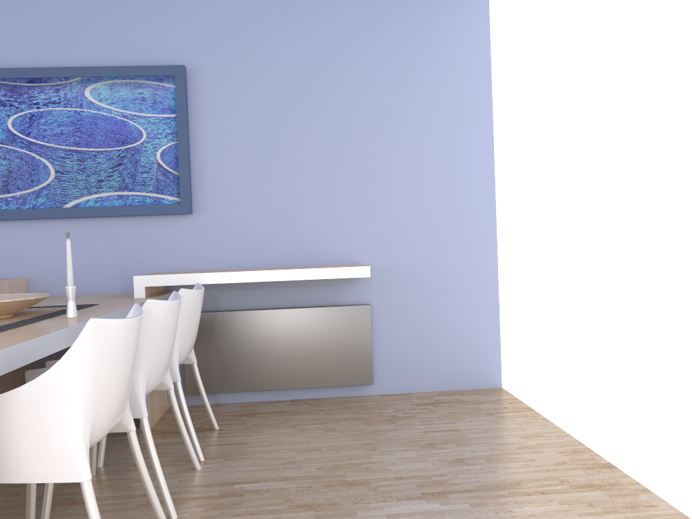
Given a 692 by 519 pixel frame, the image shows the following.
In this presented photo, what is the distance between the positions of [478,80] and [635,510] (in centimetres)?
269

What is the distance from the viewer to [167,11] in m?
3.70

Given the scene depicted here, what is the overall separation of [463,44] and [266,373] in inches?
95.5

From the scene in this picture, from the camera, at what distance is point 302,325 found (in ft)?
12.2

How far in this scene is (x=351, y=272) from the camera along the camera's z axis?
335 centimetres

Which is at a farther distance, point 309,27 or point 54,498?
point 309,27

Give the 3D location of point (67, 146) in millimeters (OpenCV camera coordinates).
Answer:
(-1674, -676, 3600)

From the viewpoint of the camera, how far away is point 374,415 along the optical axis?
337 cm

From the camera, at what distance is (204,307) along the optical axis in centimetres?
374

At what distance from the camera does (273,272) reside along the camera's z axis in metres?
3.31

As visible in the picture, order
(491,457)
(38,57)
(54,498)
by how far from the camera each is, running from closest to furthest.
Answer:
(54,498) < (491,457) < (38,57)

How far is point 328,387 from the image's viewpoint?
12.5 feet

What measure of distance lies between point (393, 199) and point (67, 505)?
244cm

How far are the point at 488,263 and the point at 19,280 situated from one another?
2.88m

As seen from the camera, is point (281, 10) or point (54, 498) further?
point (281, 10)

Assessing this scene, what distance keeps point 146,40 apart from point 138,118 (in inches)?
19.6

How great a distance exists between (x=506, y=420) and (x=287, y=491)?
1356 mm

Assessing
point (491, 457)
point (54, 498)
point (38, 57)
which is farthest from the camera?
point (38, 57)

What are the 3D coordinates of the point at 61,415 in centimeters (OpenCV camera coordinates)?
(-74, 41, 157)

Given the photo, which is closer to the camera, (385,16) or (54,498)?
(54,498)

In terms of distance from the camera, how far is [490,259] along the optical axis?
152 inches

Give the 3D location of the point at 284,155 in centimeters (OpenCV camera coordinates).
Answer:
(-39, -66, 376)

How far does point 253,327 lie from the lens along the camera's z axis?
3.69 meters
